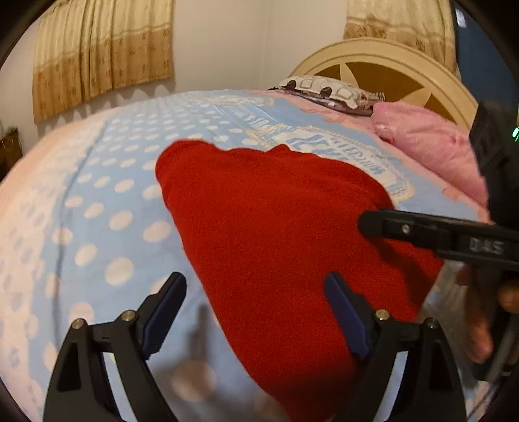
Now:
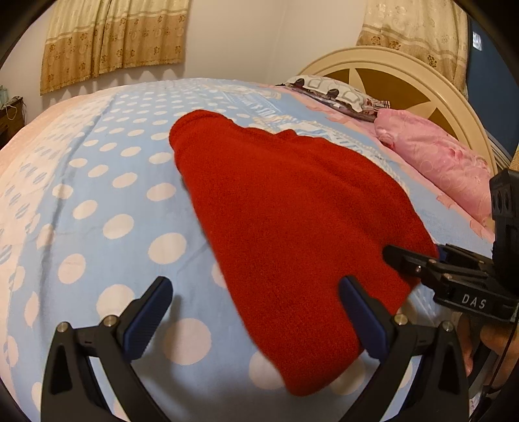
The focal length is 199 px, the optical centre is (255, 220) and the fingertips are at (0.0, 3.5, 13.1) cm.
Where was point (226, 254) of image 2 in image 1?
[218, 295]
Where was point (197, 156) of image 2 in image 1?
[184, 190]
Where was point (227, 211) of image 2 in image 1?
[217, 248]
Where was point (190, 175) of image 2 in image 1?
[178, 213]
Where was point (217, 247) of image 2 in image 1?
[209, 288]
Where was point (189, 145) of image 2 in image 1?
[175, 179]
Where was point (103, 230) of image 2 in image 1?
[105, 277]
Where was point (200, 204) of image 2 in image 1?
[190, 244]
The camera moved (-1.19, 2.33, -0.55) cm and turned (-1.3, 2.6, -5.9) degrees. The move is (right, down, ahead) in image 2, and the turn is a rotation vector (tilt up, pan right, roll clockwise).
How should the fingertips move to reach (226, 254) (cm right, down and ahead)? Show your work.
Same point in image 1: (218, 295)
Lens distortion: too large to triangulate
Depth ≈ 12.0 cm
Right of the camera = (x − centre x) × depth ÷ focal length = (226 − 255) × 12.0 ÷ 199 = -1.7 cm
Down from the camera = (y − centre y) × depth ÷ focal length = (254 − 220) × 12.0 ÷ 199 = 2.1 cm
From the fingertips = (right, down, depth) − fingertips = (-1.7, 2.1, 12.0) − (0.0, 3.5, 13.1) = (-1.7, -1.4, -1.1) cm
Is that point where the fingertips would close? maybe
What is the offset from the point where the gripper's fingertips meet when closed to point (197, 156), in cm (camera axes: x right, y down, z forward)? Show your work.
Same point in image 1: (184, 190)
Lens distortion: too large to triangulate
Depth ≈ 16.2 cm
Right of the camera ≈ -5.0 cm
Down from the camera ≈ -5.6 cm
From the fingertips = (right, down, depth) − fingertips = (-5.0, -5.6, 16.2) − (0.0, 3.5, 13.1) = (-5.0, -9.1, 3.1) cm
Is that point where the fingertips would close? no
